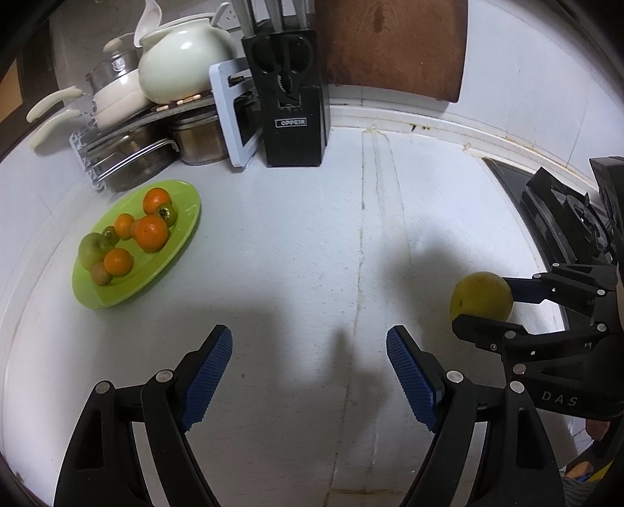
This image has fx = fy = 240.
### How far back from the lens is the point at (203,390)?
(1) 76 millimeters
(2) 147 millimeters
(1) 76 millimeters

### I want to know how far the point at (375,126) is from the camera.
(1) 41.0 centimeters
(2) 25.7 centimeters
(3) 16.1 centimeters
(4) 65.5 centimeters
(1) 41.0 centimeters

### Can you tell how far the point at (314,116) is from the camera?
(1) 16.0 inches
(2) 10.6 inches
(2) 10.6 inches

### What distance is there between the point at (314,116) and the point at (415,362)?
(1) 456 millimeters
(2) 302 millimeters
(2) 302 millimeters

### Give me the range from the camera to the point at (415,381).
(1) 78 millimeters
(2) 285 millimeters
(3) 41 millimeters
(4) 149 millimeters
(1) 78 millimeters

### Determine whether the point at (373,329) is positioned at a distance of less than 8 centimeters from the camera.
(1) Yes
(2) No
(2) No

